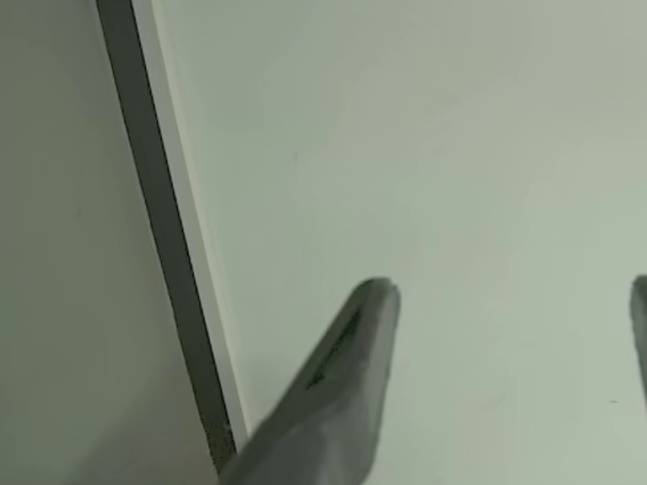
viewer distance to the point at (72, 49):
758 millimeters
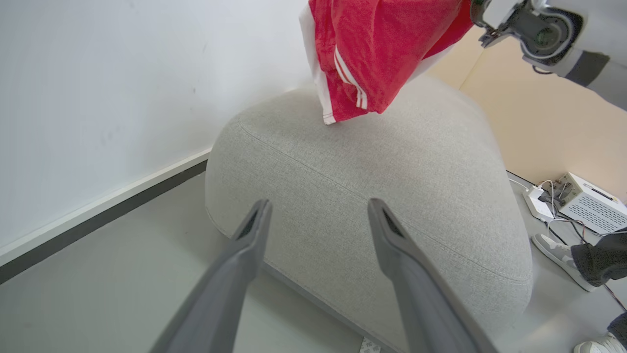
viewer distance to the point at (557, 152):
1237 millimeters
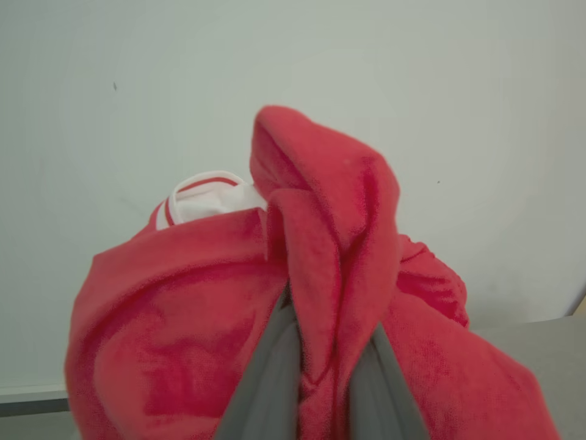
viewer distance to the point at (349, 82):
439 millimeters
